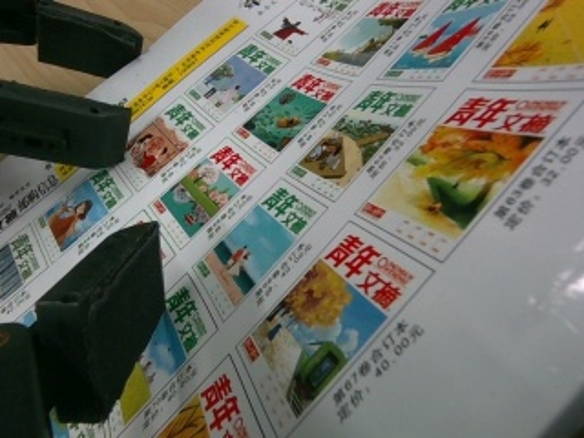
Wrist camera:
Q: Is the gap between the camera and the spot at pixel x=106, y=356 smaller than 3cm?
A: no
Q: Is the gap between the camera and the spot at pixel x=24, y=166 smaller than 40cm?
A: yes
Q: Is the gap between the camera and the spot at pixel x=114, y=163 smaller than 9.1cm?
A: no
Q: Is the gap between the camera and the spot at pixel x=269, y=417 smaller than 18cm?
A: yes
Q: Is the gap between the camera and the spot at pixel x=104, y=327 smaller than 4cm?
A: no
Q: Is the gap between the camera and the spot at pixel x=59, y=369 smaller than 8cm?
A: yes
